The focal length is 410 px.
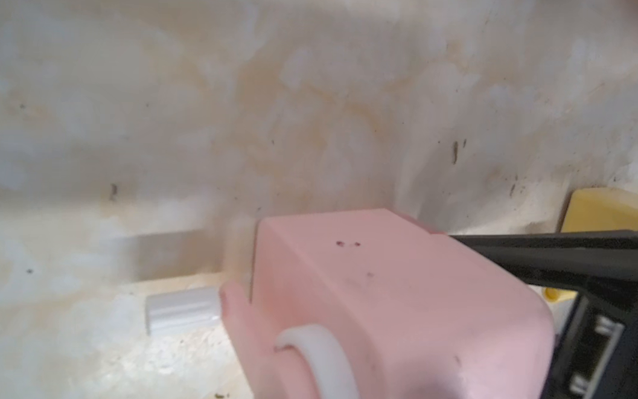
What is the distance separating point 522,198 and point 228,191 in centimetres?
16.1

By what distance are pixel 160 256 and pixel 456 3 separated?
0.13 meters

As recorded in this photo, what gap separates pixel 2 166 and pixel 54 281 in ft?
0.10

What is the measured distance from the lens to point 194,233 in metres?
0.13

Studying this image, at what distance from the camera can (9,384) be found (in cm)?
11.8

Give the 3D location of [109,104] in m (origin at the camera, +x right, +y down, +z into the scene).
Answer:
(-0.053, -0.023, 0.106)

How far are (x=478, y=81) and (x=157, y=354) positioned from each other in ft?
0.52

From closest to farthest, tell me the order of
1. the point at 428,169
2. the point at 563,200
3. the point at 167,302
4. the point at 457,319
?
the point at 457,319 → the point at 167,302 → the point at 428,169 → the point at 563,200

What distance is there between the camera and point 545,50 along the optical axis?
0.18m

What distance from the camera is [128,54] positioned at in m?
0.10

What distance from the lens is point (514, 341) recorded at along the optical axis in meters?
0.10

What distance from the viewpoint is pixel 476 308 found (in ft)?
0.34

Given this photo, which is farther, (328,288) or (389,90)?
(389,90)

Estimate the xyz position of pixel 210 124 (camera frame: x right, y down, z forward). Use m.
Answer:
(-0.031, -0.021, 0.120)

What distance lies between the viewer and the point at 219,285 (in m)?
0.14

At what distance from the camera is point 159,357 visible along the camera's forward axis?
138mm

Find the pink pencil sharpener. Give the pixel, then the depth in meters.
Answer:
[411,305], 0.101 meters
